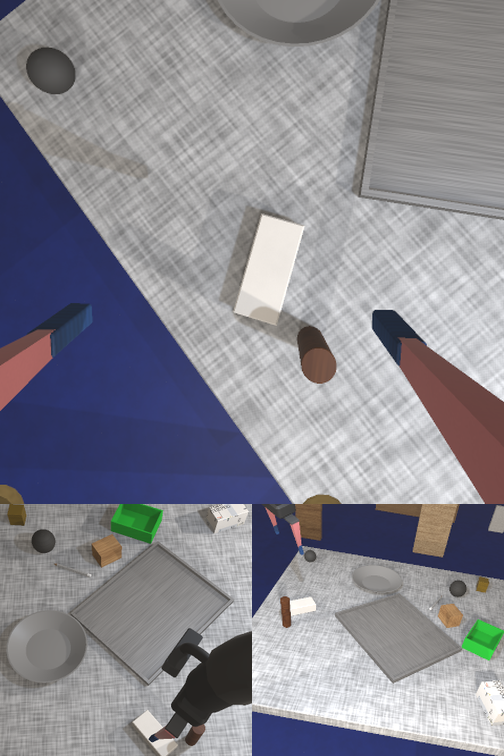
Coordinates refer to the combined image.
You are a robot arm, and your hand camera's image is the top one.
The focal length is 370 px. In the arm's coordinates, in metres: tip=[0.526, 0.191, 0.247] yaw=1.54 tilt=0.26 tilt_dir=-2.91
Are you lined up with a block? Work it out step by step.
Block: pixel (268, 269)
Spot straight below the gripper: (262, 286)
Error right in the picture ≈ 0.005 m
Error up in the picture ≈ 0.014 m
Picture right, in the arm's axes = (cos(yaw), sin(yaw)) = (cos(1.54), sin(1.54)) = (0.031, 1.000)
Picture up, in the arm's axes = (-sin(yaw), cos(yaw)) = (-1.000, 0.031)
Move = error right × picture right + error up × picture up = 0.005 × (0.031, 1.000) + 0.014 × (-1.000, 0.031) = (-0.014, 0.005) m
Target = tip + move = (0.526, 0.191) + (-0.014, 0.005) = (0.512, 0.196) m
Length of the move = √((-0.014)² + 0.005²) = 0.015 m
Lined up (within 0.02 m)? 0.015 < 0.02, so yes
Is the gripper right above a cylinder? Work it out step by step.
Cylinder: pixel (316, 355)
Spot straight below the gripper: (262, 286)
Error right in the picture ≈ 0.040 m
Error up in the picture ≈ -0.043 m
Picture right, in the arm's axes = (cos(yaw), sin(yaw)) = (cos(1.54), sin(1.54)) = (0.031, 1.000)
Picture up, in the arm's axes = (-sin(yaw), cos(yaw)) = (-1.000, 0.031)
Move = error right × picture right + error up × picture up = 0.040 × (0.031, 1.000) + (-0.043) × (-1.000, 0.031) = (0.044, 0.039) m
Target = tip + move = (0.526, 0.191) + (0.044, 0.039) = (0.570, 0.230) m
Length of the move = √(0.044² + 0.039²) = 0.059 m
Lined up (within 0.02 m)? 0.059 ≥ 0.02, so no
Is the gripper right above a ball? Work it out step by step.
Ball: pixel (50, 70)
Spot straight below the gripper: (262, 286)
Error right in the picture ≈ -0.200 m
Error up in the picture ≈ 0.195 m
Picture right, in the arm's axes = (cos(yaw), sin(yaw)) = (cos(1.54), sin(1.54)) = (0.031, 1.000)
Picture up, in the arm's axes = (-sin(yaw), cos(yaw)) = (-1.000, 0.031)
Move = error right × picture right + error up × picture up = -0.200 × (0.031, 1.000) + 0.195 × (-1.000, 0.031) = (-0.201, -0.194) m
Target = tip + move = (0.526, 0.191) + (-0.201, -0.194) = (0.325, -0.003) m
Length of the move = √((-0.201)² + (-0.194)²) = 0.279 m
Lined up (within 0.02 m)? 0.279 ≥ 0.02, so no
